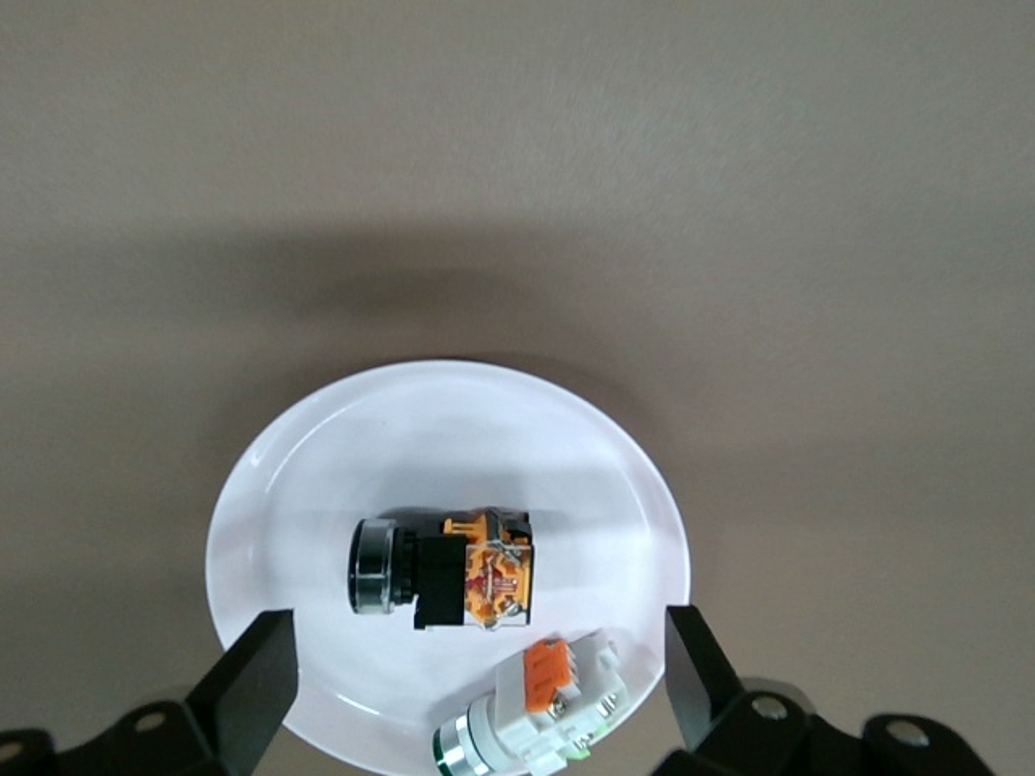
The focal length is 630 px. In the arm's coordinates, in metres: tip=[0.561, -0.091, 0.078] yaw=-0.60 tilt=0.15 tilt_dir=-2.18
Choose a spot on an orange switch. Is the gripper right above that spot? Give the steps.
Orange switch: pixel (445, 569)
Spot straight below the gripper: (491, 485)
Gap right in the image ≈ -0.017 m
Gap up in the image ≈ -0.021 m
Image right, in the arm's axes = (cos(yaw), sin(yaw)) = (cos(-0.60), sin(-0.60)) = (0.825, -0.565)
Image up, in the arm's axes = (-sin(yaw), cos(yaw)) = (0.565, 0.825)
Move = gap right × image right + gap up × image up = -0.017 × (0.825, -0.565) + (-0.021) × (0.565, 0.825) = (-0.026, -0.008) m
New position = tip + move = (0.561, -0.091) + (-0.026, -0.008) = (0.535, -0.099) m
Length of the move = √((-0.026)² + (-0.008)²) = 0.027 m
Lined up (within 0.02 m)? 0.027 ≥ 0.02, so no
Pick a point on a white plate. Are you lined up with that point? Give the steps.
White plate: pixel (309, 469)
Spot straight below the gripper: (491, 485)
Gap right in the image ≈ -0.069 m
Gap up in the image ≈ 0.009 m
Image right, in the arm's axes = (cos(yaw), sin(yaw)) = (cos(-0.60), sin(-0.60)) = (0.825, -0.565)
Image up, in the arm's axes = (-sin(yaw), cos(yaw)) = (0.565, 0.825)
Move = gap right × image right + gap up × image up = -0.069 × (0.825, -0.565) + 0.009 × (0.565, 0.825) = (-0.052, 0.046) m
New position = tip + move = (0.561, -0.091) + (-0.052, 0.046) = (0.509, -0.045) m
Length of the move = √((-0.052)² + 0.046²) = 0.069 m
Lined up (within 0.02 m)? 0.069 ≥ 0.02, so no
